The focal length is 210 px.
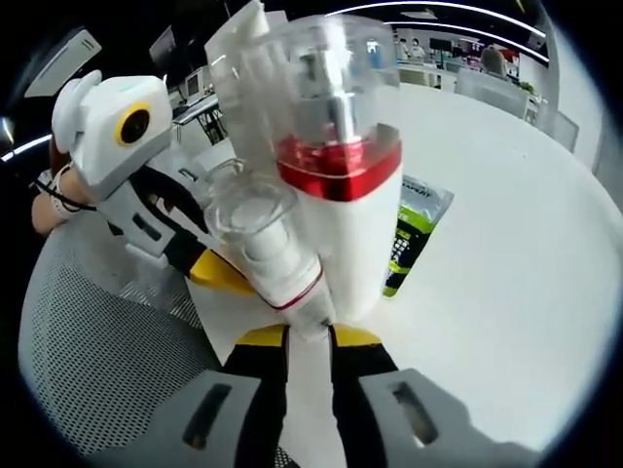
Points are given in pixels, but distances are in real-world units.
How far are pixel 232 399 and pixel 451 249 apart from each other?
19.9cm

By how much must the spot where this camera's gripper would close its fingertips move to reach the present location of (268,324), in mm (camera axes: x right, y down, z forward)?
(-45, 19, 27)

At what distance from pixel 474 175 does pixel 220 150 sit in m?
0.55

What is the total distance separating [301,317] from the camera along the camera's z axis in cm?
10.2

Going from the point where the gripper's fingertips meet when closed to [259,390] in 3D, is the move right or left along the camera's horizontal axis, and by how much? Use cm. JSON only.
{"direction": "left", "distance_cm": 2.7}

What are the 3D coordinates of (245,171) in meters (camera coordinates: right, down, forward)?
(-0.027, -0.027, 0.082)

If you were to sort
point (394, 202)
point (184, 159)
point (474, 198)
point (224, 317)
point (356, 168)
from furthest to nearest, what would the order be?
point (474, 198) → point (224, 317) → point (184, 159) → point (394, 202) → point (356, 168)

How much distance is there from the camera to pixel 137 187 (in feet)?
0.35

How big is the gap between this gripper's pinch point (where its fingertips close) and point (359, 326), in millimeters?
31

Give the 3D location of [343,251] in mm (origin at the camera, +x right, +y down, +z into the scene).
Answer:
(13, 6, 76)

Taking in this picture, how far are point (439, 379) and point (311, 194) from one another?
0.15m

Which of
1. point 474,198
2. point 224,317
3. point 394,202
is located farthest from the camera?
point 474,198

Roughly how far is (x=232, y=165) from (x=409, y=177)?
0.23 metres

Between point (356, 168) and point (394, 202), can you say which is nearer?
point (356, 168)

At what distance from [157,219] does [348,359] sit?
0.432 feet

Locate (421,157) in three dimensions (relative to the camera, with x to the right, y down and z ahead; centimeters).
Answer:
(17.2, -11.8, 26.8)

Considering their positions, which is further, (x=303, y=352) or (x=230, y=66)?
(x=303, y=352)

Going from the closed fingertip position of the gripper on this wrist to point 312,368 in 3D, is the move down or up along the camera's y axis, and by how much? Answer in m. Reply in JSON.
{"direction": "down", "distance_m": 0.041}

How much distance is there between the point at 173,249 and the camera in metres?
0.11

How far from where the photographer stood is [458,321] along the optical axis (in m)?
0.12

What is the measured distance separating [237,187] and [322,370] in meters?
0.13

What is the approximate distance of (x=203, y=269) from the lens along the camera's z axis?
0.365 ft

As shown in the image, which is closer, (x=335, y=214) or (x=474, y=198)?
(x=335, y=214)

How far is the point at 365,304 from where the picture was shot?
0.12 meters

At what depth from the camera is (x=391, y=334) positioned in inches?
5.04

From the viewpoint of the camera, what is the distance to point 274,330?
3.88 inches

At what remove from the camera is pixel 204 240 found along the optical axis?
243 mm
